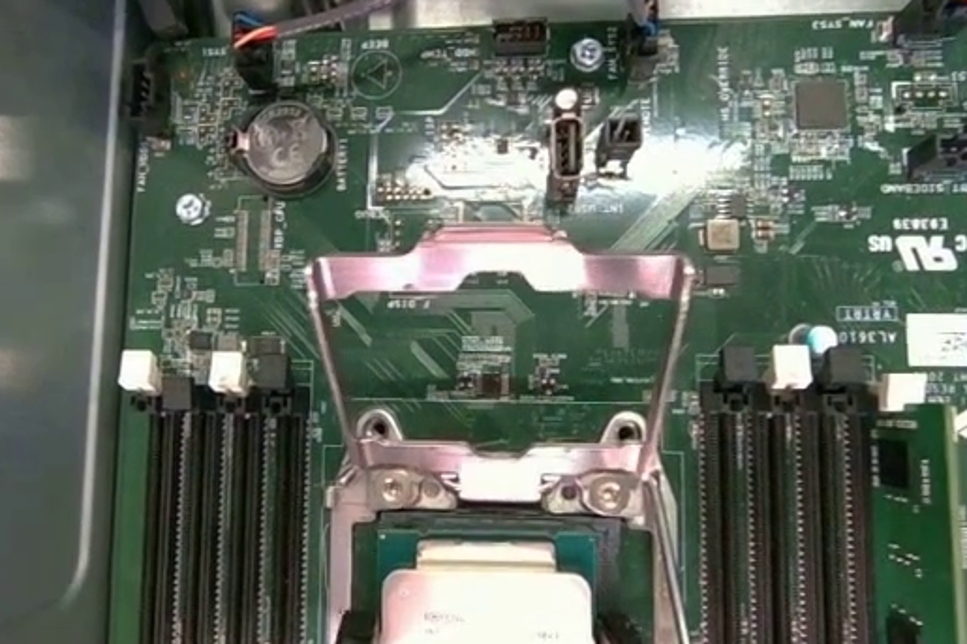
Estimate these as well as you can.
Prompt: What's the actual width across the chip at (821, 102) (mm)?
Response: around 12 mm

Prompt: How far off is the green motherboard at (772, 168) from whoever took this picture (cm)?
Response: around 17 cm

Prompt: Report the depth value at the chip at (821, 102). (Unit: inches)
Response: around 7 in

